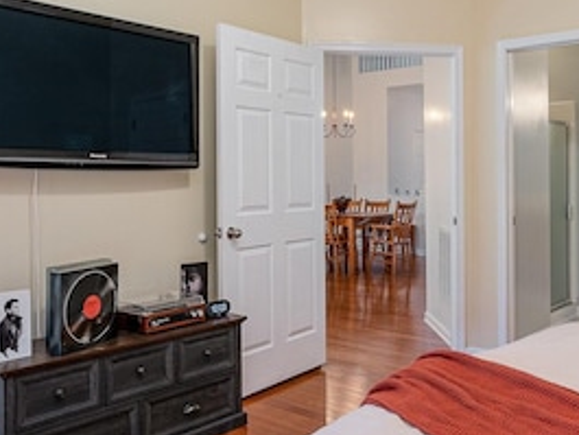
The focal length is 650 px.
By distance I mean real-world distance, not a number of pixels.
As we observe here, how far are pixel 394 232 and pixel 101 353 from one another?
554 cm

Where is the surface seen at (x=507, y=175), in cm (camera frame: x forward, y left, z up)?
(398, -140, 27)

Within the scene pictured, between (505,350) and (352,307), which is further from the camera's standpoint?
(352,307)

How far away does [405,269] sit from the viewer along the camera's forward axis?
7.95 metres

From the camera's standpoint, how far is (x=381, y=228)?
25.9 ft

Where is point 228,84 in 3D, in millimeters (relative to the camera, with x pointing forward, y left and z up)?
(3538, 302, 711)

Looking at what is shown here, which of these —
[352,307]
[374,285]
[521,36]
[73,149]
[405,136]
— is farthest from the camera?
[405,136]

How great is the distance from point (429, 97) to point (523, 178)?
1.47m

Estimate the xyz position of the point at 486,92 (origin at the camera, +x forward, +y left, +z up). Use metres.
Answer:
(4.05, -1.28, 0.81)

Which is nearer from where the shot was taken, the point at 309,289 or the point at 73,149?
the point at 73,149

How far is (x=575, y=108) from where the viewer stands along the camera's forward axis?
17.3 feet

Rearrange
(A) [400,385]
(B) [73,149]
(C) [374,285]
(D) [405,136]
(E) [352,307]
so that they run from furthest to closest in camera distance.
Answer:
(D) [405,136] → (C) [374,285] → (E) [352,307] → (B) [73,149] → (A) [400,385]

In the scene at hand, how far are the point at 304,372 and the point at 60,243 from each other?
166cm

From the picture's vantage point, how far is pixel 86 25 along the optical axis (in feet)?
9.88

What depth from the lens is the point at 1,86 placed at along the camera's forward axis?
2.75 meters

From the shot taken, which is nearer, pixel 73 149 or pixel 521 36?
pixel 73 149

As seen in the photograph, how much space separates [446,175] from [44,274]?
303cm

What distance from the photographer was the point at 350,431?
4.67ft

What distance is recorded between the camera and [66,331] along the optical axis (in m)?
2.73

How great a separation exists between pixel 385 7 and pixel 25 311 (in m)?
2.74

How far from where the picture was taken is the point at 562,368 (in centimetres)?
176

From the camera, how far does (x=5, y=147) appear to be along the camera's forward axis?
9.06 feet

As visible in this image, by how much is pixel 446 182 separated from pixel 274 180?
173cm
